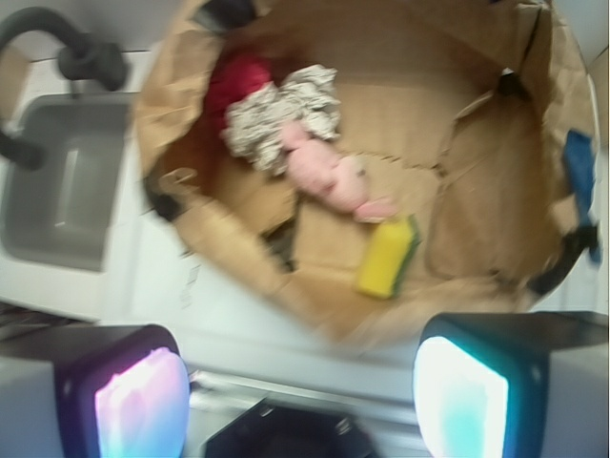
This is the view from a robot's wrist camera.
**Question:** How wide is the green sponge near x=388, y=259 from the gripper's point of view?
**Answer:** approximately 1.1 inches

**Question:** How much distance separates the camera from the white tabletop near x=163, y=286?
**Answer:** approximately 10.8 inches

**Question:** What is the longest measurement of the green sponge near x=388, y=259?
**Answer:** approximately 2.3 inches

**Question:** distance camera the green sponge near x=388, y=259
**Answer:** approximately 8.2 inches

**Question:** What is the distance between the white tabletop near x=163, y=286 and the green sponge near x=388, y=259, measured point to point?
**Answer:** approximately 7.5 inches

